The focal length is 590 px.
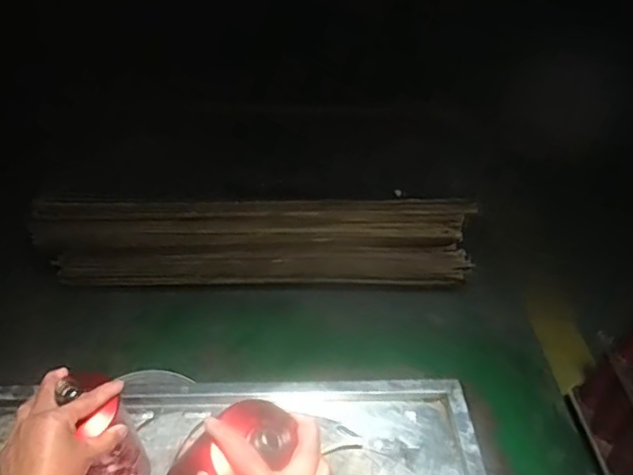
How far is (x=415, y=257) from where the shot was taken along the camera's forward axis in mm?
1767

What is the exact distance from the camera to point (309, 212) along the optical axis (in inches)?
66.57

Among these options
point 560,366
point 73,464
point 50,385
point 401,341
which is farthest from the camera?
point 401,341

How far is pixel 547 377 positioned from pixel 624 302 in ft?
1.414

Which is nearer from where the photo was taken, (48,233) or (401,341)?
(48,233)

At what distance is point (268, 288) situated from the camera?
180.5 cm

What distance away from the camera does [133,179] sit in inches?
65.08

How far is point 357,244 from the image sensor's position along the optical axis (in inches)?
67.64

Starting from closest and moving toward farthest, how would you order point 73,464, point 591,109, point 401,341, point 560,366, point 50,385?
point 73,464, point 50,385, point 591,109, point 560,366, point 401,341

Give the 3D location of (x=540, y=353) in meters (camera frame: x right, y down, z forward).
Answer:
(0.633, 0.329, 1.724)

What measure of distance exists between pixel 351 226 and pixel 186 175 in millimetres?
499

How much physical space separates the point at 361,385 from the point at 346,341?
0.981m

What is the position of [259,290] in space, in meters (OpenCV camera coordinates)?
(-0.177, 0.164, 1.802)

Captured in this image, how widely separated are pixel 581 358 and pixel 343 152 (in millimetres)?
814

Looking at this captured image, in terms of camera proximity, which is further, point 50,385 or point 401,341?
point 401,341

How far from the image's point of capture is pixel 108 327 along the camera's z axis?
1778 millimetres

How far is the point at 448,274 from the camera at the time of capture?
5.971ft

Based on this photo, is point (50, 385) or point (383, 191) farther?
point (383, 191)

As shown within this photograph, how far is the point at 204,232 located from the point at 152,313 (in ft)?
1.107

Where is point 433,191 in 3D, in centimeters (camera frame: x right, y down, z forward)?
(31.7, -12.6, 164.0)

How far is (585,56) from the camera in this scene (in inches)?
58.61

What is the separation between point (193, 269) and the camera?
172.8 centimetres

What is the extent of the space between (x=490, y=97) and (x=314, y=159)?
488 mm
